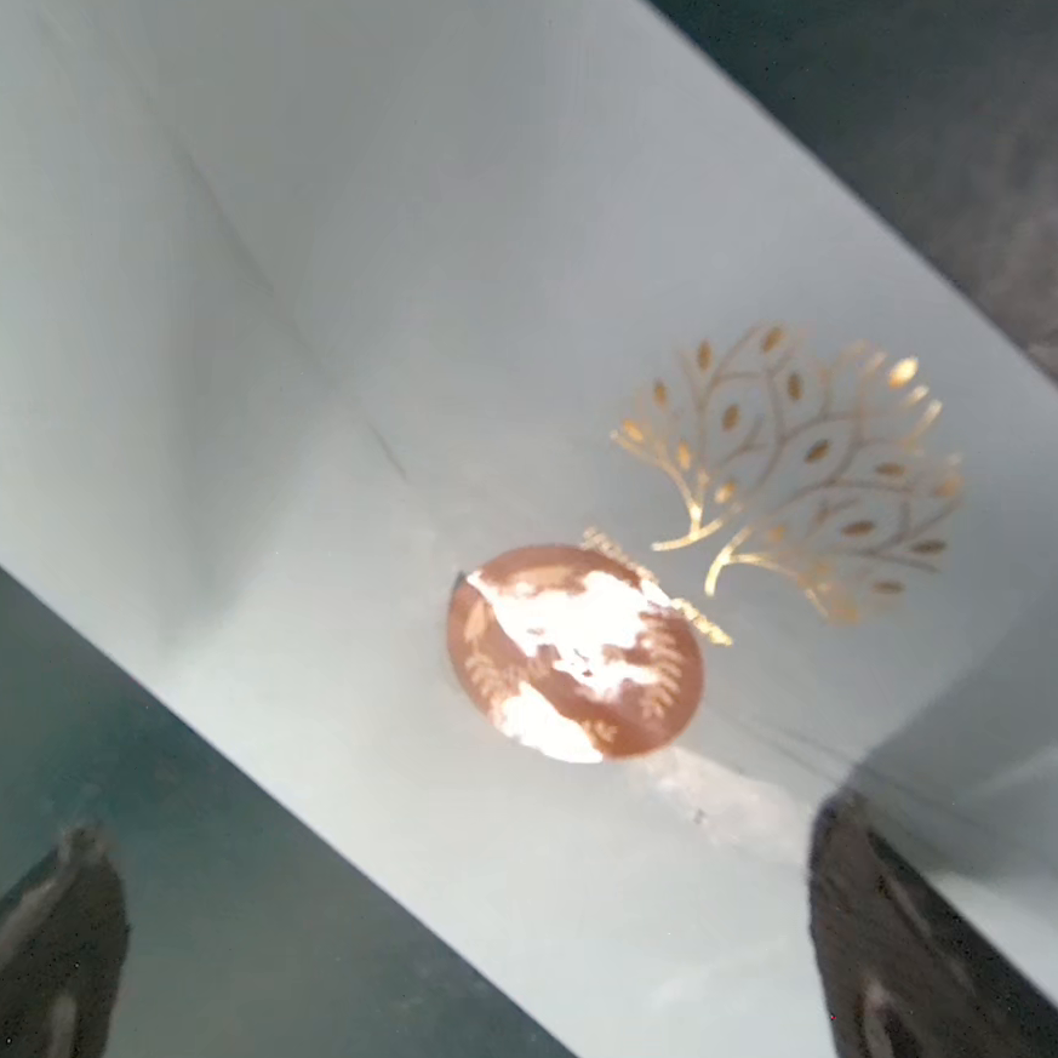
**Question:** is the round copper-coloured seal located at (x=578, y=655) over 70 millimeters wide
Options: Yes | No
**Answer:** No

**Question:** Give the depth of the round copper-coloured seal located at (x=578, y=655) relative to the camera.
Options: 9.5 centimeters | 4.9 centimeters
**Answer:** 9.5 centimeters

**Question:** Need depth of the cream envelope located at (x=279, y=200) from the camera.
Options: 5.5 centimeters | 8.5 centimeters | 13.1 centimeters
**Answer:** 8.5 centimeters

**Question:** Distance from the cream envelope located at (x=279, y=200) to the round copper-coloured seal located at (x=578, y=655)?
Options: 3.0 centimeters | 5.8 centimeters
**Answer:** 5.8 centimeters

